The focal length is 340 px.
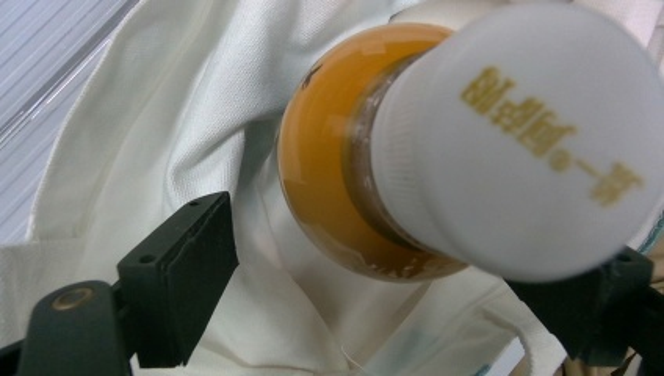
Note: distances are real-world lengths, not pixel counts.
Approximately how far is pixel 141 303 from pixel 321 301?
0.479 ft

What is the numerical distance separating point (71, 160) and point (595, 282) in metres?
0.14

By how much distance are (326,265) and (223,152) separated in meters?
0.11

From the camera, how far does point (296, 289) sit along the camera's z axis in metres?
0.17

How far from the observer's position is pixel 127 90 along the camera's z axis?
11.5 cm

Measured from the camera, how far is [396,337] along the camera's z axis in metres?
0.16

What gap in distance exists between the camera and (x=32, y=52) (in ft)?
0.57

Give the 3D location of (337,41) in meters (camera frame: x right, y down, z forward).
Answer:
(0.002, -0.068, 0.156)

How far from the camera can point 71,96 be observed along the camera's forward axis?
0.583 feet

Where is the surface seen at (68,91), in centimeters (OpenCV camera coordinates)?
(-13.9, -5.1, 17.7)

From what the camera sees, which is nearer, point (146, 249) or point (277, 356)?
point (146, 249)

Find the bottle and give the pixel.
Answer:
(337, 179)

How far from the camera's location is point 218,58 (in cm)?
11.7

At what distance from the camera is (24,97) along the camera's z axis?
0.572 ft

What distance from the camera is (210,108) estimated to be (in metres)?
0.11

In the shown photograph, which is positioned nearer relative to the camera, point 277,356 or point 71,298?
point 71,298

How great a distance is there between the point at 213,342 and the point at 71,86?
151 millimetres

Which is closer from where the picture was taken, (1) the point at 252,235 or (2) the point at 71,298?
(2) the point at 71,298
